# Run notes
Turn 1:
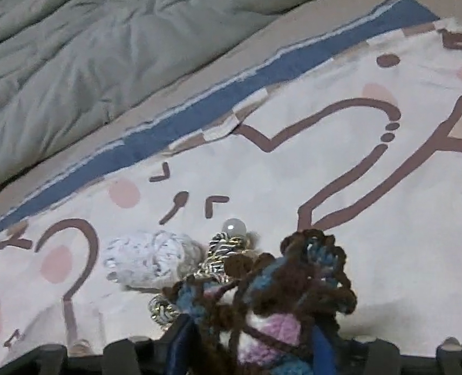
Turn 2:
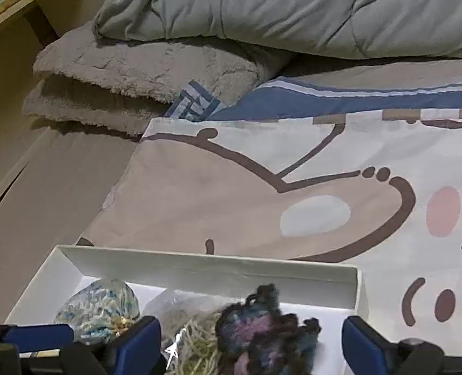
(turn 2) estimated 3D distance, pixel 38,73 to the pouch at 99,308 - 20.8 in
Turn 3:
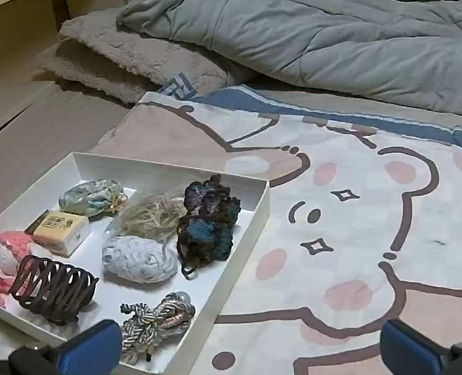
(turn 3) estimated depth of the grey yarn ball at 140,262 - 15.7 in
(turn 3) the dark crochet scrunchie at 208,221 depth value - 16.6 in
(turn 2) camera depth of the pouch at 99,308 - 12.6 in
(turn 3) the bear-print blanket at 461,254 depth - 15.5 in
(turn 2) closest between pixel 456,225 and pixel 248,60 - pixel 456,225
